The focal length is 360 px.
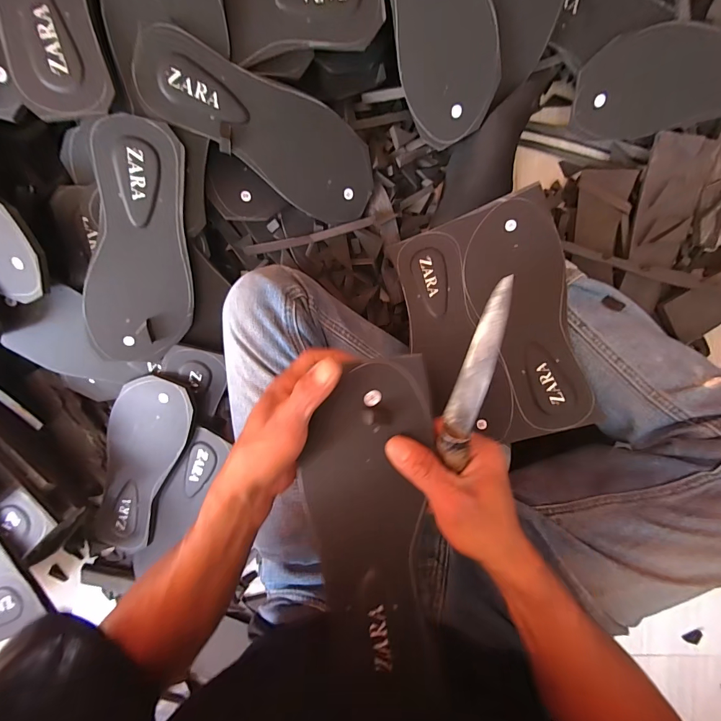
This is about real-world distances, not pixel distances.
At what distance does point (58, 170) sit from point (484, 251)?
460 millimetres

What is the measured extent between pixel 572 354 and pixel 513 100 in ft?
0.915

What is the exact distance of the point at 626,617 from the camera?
1.152 ft

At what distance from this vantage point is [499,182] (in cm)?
41.8

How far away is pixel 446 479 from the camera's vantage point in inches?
9.61

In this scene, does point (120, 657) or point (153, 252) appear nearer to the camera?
point (120, 657)

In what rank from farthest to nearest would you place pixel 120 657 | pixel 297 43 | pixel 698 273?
pixel 698 273 > pixel 297 43 > pixel 120 657

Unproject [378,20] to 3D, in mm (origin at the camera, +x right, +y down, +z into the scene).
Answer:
(18, -333, 353)

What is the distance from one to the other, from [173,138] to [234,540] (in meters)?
0.369

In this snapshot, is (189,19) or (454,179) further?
(454,179)

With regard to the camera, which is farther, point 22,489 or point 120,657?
point 22,489

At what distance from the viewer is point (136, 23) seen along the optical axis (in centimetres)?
30.8

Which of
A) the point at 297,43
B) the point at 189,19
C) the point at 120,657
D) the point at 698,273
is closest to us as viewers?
the point at 120,657

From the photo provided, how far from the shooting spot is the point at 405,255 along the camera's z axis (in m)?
0.423

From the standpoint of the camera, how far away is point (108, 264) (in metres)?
0.375

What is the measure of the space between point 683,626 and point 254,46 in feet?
2.877

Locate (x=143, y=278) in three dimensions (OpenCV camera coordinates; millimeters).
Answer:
(-238, -90, 393)

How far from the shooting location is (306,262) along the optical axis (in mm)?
443

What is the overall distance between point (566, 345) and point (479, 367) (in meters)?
0.223

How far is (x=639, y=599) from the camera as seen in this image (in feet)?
1.117

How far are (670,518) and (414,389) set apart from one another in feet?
0.917

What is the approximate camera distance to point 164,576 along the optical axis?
0.273 metres

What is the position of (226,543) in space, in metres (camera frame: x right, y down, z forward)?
(-0.099, 0.136, 0.266)
